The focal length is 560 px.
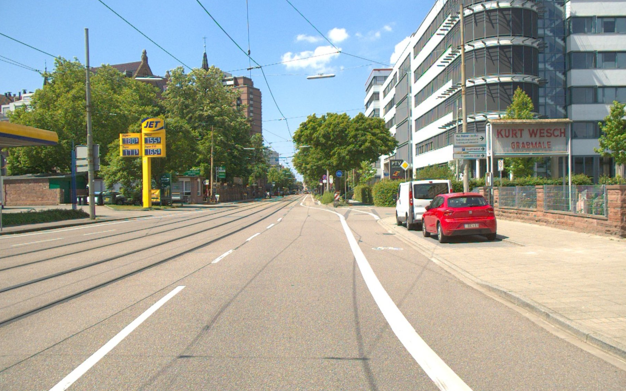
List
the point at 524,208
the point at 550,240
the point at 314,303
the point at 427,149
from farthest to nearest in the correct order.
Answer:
1. the point at 427,149
2. the point at 524,208
3. the point at 550,240
4. the point at 314,303

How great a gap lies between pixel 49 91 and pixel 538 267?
74.3 m

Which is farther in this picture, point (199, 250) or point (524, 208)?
point (524, 208)

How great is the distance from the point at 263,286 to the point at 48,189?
6349 cm

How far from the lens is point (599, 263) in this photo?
10.5 m

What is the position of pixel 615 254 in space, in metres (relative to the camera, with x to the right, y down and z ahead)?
(6.39, 1.18, 11.69)

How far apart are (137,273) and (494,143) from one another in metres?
21.8

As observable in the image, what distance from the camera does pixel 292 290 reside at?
349 inches

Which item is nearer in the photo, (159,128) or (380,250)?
(380,250)

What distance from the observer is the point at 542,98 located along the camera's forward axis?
52.4 m

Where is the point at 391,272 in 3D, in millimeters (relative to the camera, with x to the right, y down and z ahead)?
(1528, 1441, 10911)

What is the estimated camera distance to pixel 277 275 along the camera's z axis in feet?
34.2

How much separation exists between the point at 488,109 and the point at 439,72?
1268 centimetres

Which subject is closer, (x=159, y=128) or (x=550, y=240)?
(x=550, y=240)

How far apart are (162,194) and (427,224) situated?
1720 inches

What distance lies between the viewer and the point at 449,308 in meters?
7.51

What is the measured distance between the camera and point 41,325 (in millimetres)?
6753

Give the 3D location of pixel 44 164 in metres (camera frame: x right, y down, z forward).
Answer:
(-36.74, -4.00, 76.97)

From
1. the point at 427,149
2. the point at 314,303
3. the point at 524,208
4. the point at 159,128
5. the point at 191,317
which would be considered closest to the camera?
the point at 191,317

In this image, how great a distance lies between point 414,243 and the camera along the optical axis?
17302 mm

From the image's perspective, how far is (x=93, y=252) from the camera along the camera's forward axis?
1513 centimetres

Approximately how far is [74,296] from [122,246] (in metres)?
8.45

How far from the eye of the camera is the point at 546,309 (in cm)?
696
